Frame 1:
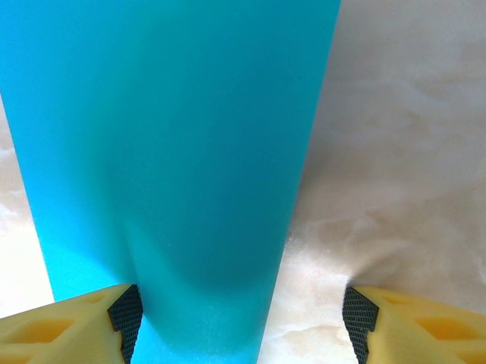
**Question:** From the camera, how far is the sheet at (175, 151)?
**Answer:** ~7.9 centimetres.

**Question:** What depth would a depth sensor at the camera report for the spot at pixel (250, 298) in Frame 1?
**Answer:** ~9.5 centimetres.

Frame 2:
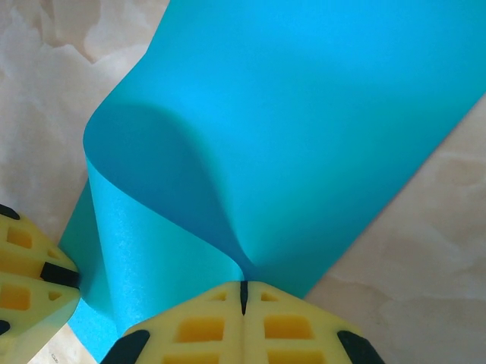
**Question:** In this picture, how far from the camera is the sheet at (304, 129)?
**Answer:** ~8.5 centimetres.

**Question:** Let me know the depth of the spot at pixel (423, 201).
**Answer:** ~7.5 centimetres.

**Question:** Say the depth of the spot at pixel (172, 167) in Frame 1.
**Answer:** ~8.2 centimetres.

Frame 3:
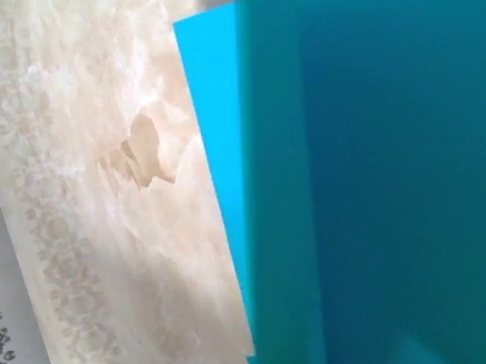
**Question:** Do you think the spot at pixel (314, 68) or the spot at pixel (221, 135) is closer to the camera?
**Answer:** The spot at pixel (314, 68).

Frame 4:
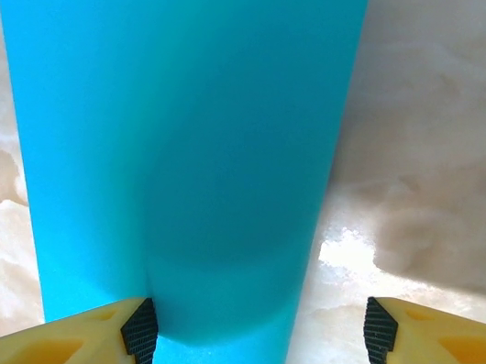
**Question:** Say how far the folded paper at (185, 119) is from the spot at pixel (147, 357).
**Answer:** ~6.0 centimetres.

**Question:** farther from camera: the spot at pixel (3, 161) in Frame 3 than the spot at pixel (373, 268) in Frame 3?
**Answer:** Yes.

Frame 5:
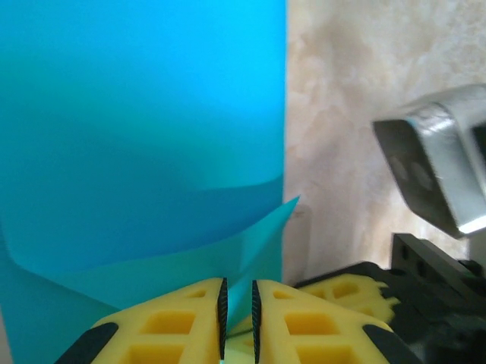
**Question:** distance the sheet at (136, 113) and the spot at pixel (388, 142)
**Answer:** ~8.9 centimetres.

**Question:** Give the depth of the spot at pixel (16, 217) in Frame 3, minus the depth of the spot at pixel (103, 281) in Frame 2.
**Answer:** 41.6 centimetres.

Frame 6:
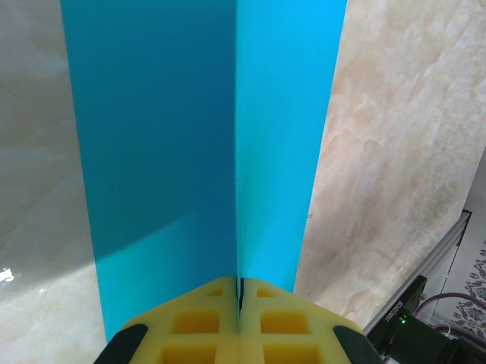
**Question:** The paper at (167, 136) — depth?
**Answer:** ~9.3 centimetres.

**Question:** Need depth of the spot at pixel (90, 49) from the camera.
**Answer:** ~7.3 centimetres.

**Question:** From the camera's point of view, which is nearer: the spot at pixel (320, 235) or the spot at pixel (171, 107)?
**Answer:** The spot at pixel (171, 107).

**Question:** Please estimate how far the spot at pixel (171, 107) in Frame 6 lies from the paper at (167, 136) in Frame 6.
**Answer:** ~0.9 centimetres.

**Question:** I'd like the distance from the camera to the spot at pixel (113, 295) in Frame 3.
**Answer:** ~30.0 centimetres.

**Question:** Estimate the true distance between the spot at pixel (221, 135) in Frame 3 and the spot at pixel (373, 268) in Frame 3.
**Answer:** ~5.9 centimetres.

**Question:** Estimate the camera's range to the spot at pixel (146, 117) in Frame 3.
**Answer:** ~18.8 centimetres.

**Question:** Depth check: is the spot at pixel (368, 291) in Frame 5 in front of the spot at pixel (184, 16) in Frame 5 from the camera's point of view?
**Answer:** No.

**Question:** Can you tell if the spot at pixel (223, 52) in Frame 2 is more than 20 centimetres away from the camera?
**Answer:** No.

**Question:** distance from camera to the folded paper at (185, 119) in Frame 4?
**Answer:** ~8.9 centimetres.

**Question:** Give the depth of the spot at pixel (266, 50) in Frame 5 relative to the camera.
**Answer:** ~10.9 centimetres.

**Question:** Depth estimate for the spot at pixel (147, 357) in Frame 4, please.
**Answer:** ~9.1 centimetres.

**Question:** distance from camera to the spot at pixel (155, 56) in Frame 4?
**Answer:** ~8.5 centimetres.

